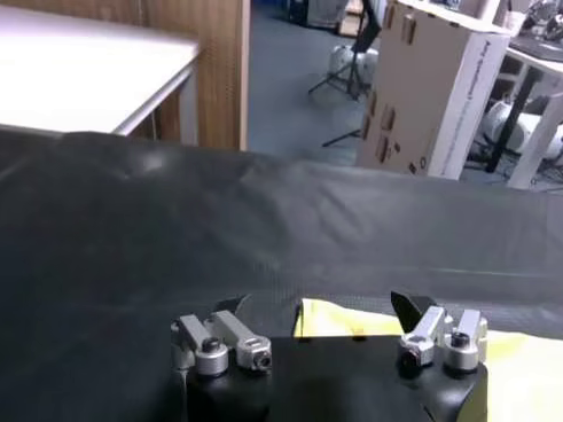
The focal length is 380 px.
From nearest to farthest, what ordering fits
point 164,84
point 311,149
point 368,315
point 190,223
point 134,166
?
point 368,315, point 190,223, point 134,166, point 164,84, point 311,149

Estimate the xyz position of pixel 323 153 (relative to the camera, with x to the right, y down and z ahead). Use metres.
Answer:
(0.264, -0.355, 2.310)

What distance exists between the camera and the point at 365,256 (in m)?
0.302

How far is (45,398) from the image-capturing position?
0.636 ft

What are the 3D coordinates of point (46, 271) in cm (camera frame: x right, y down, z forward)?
(-15.6, 4.0, 26.2)

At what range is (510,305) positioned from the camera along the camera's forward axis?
269mm

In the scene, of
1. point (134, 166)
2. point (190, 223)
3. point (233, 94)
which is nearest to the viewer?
point (190, 223)

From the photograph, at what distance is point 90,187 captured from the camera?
34.4 cm

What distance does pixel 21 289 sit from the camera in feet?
0.813

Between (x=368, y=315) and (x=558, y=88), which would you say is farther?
(x=558, y=88)

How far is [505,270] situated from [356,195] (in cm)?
14.9

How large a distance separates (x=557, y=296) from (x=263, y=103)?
2.774m

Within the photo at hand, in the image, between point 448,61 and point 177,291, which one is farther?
point 448,61

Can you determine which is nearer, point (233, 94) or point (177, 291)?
point (177, 291)

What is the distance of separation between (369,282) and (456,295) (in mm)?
67

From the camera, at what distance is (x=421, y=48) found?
114.3 centimetres

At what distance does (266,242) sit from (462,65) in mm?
871

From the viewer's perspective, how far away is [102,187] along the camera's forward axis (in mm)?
346

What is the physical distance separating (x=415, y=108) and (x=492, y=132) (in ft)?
6.207

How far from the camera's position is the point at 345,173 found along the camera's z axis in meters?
0.408

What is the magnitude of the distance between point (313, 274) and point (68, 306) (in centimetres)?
16.0

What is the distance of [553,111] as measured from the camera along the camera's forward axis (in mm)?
1211

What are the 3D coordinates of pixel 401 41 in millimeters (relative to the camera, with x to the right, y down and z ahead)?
(422, -591, 1288)
